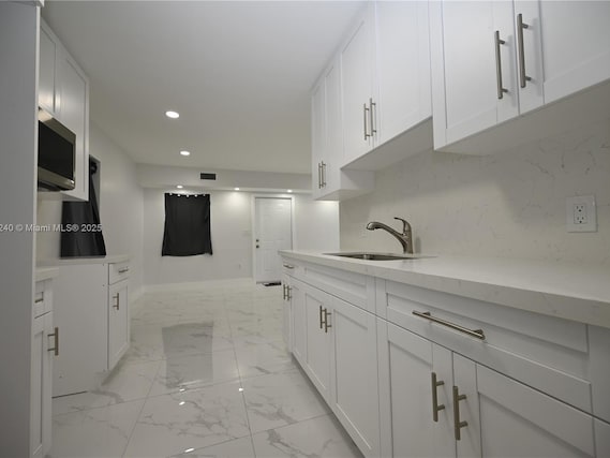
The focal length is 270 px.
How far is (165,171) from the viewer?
4.86 meters

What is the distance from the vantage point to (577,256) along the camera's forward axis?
91 cm

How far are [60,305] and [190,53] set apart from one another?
1962mm

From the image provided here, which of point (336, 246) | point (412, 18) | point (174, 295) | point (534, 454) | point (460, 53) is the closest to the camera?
point (534, 454)

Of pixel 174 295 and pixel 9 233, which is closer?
pixel 9 233

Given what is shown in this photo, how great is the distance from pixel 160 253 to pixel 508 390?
575 centimetres

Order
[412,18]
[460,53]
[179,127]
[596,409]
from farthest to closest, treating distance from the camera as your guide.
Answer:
[179,127]
[412,18]
[460,53]
[596,409]

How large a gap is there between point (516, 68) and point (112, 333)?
8.83ft

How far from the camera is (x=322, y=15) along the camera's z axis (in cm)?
161

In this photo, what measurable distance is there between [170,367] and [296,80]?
260cm

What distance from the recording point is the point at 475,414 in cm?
64

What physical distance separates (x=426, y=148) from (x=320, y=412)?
5.47ft

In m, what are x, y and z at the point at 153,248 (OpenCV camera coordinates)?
(-2.96, 0.38, 5.24)

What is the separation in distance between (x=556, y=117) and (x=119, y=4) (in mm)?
2196

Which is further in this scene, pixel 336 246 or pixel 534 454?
pixel 336 246

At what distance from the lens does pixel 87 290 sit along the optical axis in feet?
6.16

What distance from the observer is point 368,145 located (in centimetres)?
156

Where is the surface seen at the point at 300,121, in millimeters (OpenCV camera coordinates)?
(-48, -1266, 3133)

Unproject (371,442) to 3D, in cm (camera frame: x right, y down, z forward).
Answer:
(26, 84, 104)

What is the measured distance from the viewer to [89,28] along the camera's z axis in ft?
5.61

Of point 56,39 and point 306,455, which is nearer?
point 306,455

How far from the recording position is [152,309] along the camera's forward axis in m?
3.95

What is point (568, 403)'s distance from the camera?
467mm
